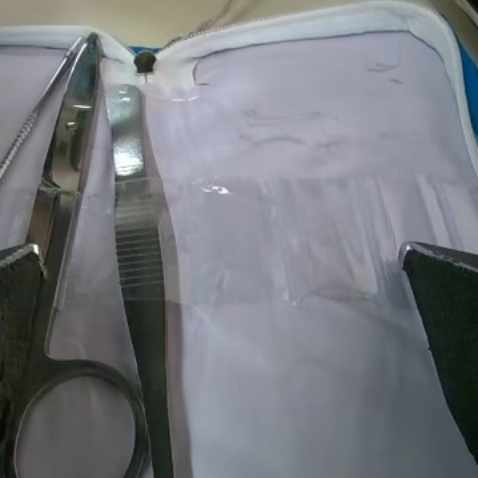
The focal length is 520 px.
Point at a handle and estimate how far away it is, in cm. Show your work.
Location: (63, 370)
Opposite edges: (20, 418), (137, 477)
Span in pixels = √((137 − 20)² + (477 − 418)²) = 131 px
Real span ≈ 2.3 cm
Distance from the camera = focal length × real span / span in pixels = 520 × 2.3 / 131 = 9.1 cm
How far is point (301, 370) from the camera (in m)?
0.09
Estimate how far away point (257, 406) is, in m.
0.09
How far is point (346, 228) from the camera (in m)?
0.11
